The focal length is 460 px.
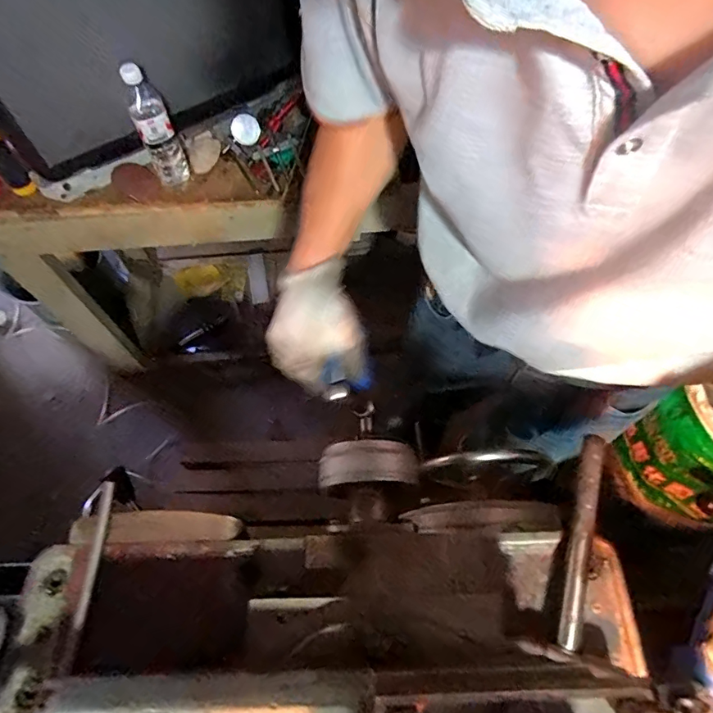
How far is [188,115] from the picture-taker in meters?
0.935

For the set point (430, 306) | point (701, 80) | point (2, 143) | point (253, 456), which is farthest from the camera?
point (253, 456)

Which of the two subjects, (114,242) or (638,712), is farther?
(114,242)

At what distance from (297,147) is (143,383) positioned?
910mm

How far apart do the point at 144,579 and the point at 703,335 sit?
482 mm

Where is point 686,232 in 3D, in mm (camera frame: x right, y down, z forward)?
(165, -62, 229)

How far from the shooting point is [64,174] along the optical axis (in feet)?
2.931

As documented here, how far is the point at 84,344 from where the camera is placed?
5.115 feet

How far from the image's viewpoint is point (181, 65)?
3.029ft

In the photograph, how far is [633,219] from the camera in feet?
0.824

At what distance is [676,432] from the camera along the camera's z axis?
81.8 cm

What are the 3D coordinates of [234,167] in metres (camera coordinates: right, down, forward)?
(-0.253, -0.392, 0.949)

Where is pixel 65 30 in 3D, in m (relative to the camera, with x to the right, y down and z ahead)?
(-0.588, -0.658, 0.923)

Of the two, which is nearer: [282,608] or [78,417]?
[282,608]

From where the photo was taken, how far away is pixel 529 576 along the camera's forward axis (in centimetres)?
41.8

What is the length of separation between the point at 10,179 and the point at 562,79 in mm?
1189

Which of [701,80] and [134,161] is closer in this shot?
[701,80]

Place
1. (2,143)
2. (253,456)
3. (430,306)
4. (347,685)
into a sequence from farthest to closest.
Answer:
(253,456), (2,143), (430,306), (347,685)

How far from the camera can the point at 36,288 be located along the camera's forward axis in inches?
42.59

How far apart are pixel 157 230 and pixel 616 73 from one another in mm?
936

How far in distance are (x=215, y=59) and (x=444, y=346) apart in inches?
33.84

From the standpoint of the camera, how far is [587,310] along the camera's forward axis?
0.307 metres

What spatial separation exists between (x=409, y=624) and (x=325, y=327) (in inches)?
9.79
